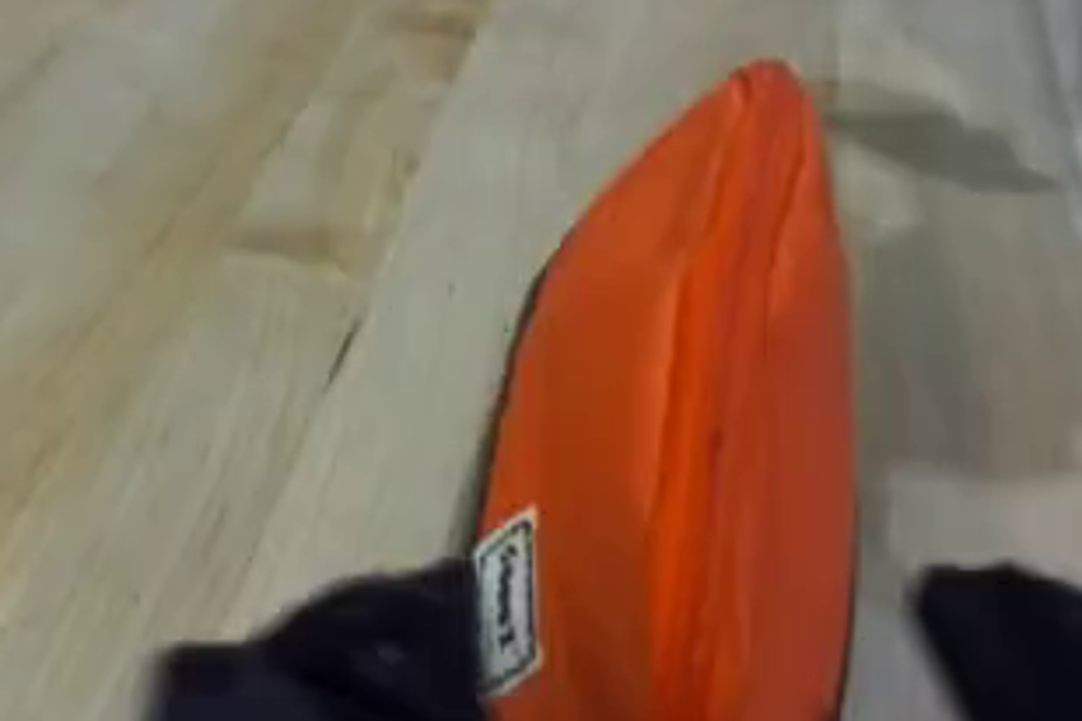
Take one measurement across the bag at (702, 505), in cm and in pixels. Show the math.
Actual size ≈ 7.5 cm
Endpoints: (481, 505), (856, 505)
Size in pixels = 856 - 481 = 375 px
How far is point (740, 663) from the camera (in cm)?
19.0
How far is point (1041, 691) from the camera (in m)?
0.146
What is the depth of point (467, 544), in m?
0.308
